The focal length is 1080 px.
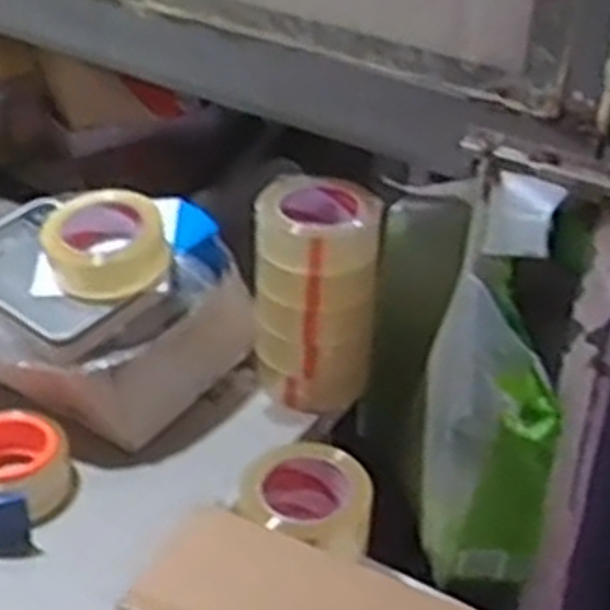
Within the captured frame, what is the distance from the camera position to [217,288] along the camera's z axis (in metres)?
1.067

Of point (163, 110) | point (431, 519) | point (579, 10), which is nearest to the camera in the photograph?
point (579, 10)

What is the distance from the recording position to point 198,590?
81.4 cm

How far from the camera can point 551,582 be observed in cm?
107.5

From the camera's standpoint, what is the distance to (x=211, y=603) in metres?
0.806

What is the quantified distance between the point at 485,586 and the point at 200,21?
612 millimetres

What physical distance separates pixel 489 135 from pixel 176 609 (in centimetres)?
45.4

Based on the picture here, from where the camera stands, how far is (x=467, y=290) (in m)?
0.946

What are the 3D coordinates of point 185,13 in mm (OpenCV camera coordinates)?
(-114, -277, 1022)

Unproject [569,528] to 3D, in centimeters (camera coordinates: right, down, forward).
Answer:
(25.7, 21.7, 105.1)

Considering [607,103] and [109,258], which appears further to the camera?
[109,258]

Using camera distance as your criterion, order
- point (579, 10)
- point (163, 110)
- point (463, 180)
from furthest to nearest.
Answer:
point (163, 110)
point (463, 180)
point (579, 10)

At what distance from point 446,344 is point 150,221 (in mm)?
318

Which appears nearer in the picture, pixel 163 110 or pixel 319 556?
pixel 319 556

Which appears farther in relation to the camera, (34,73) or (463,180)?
(34,73)

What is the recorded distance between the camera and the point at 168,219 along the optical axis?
107.0 cm

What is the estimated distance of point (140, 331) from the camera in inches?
39.78

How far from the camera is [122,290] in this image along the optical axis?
1.026 metres

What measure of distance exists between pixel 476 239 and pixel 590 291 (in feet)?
0.354

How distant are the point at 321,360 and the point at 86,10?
16.75 inches

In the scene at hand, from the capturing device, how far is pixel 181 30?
1034mm

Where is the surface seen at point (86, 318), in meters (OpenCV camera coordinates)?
(-0.200, 0.012, 1.003)

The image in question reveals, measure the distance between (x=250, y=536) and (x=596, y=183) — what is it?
0.395 m
